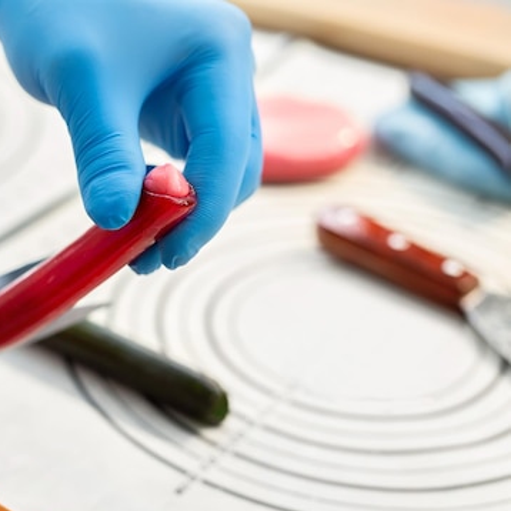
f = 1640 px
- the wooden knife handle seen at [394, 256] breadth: 2.8 cm
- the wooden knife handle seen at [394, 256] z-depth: 97.4 cm
